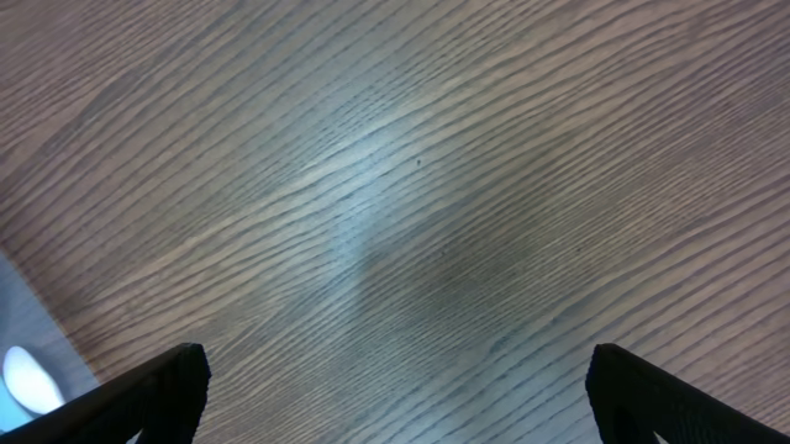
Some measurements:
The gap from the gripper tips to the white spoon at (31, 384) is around 12.9 inches.
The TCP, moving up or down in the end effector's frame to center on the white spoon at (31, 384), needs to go 6.0 inches down.
